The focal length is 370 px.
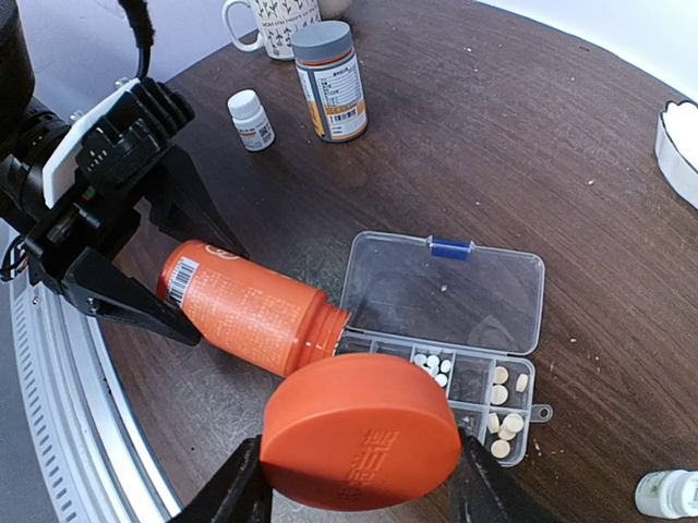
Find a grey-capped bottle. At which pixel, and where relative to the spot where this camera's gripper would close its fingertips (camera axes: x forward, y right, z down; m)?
(328, 78), offset (0.190, -0.023, -0.204)

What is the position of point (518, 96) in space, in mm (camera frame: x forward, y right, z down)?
(350, 179, -177)

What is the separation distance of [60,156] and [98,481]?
0.812ft

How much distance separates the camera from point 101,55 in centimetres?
44.6

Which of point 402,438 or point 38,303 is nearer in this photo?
point 402,438

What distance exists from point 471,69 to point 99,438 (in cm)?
53.2

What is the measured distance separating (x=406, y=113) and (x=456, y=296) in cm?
20.6

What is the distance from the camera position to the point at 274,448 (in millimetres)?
74

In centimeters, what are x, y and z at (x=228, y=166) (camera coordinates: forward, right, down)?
(35.7, -12.9, -9.5)

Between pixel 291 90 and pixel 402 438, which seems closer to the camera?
pixel 402 438

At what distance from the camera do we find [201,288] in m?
0.179

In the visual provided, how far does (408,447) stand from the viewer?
3.04 inches

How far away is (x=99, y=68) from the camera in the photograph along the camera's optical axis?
0.456m

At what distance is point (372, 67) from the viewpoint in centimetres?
41.5

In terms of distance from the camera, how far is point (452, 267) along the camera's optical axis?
0.258 meters

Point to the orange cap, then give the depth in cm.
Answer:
(360, 430), 7.3 cm

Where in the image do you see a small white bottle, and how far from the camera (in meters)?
(251,118), 0.328 meters

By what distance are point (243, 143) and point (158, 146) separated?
0.878 ft

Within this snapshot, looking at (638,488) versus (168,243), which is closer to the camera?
(638,488)

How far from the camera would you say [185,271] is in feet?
0.596
